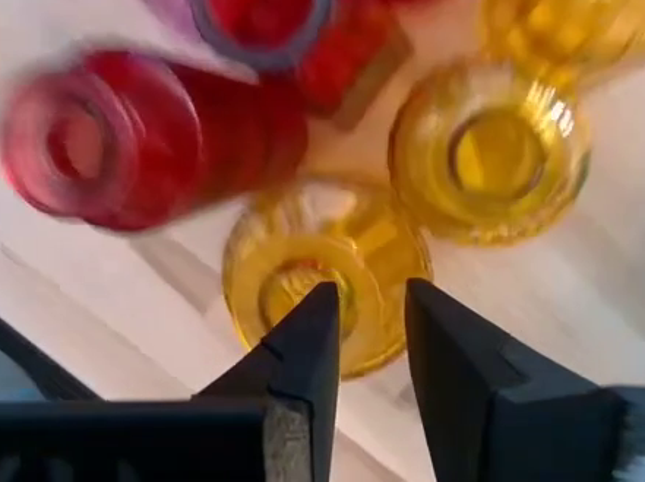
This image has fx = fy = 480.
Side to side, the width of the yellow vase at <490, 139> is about 5.6 cm.
